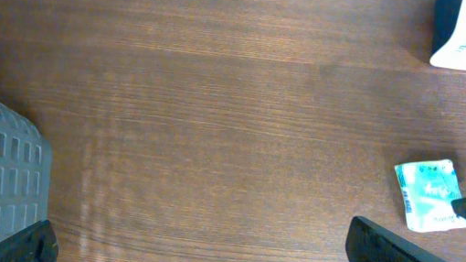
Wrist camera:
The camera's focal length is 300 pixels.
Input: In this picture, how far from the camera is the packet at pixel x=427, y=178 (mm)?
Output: About 331 mm.
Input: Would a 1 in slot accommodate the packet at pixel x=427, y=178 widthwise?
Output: no
